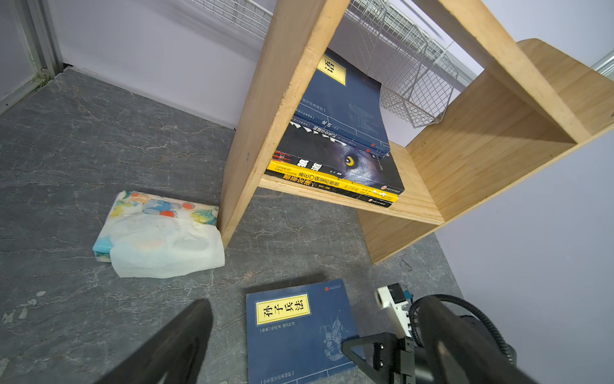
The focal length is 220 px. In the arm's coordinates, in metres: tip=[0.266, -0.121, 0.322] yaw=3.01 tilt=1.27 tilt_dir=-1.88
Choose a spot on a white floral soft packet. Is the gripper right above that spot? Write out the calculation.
White floral soft packet: pixel (156, 236)
Going straight down, the gripper lands at: (194, 380)
Gap right in the picture ≈ -0.107 m
Gap up in the picture ≈ 0.138 m
Picture right, in the arm's axes = (cos(yaw), sin(yaw)) = (cos(3.01), sin(3.01)) = (-0.991, 0.131)
Picture up, in the arm's axes = (-sin(yaw), cos(yaw)) = (-0.131, -0.991)
Move = gap right × picture right + gap up × picture up = -0.107 × (-0.991, 0.131) + 0.138 × (-0.131, -0.991) = (0.088, -0.151) m
Target = tip + move = (0.266, -0.121) + (0.088, -0.151) = (0.354, -0.272) m
Length of the move = √(0.088² + (-0.151)²) = 0.175 m
Lined up (within 0.02 m)? 0.175 ≥ 0.02, so no
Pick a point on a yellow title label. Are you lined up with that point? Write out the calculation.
Yellow title label: pixel (283, 310)
Going straight down, the gripper lands at: (194, 380)
Gap right in the picture ≈ 0.109 m
Gap up in the picture ≈ 0.089 m
Picture right, in the arm's axes = (cos(yaw), sin(yaw)) = (cos(3.01), sin(3.01)) = (-0.991, 0.131)
Picture up, in the arm's axes = (-sin(yaw), cos(yaw)) = (-0.131, -0.991)
Move = gap right × picture right + gap up × picture up = 0.109 × (-0.991, 0.131) + 0.089 × (-0.131, -0.991) = (-0.120, -0.074) m
Target = tip + move = (0.266, -0.121) + (-0.120, -0.074) = (0.146, -0.195) m
Length of the move = √((-0.120)² + (-0.074)²) = 0.141 m
Lined up (within 0.02 m)? 0.141 ≥ 0.02, so no
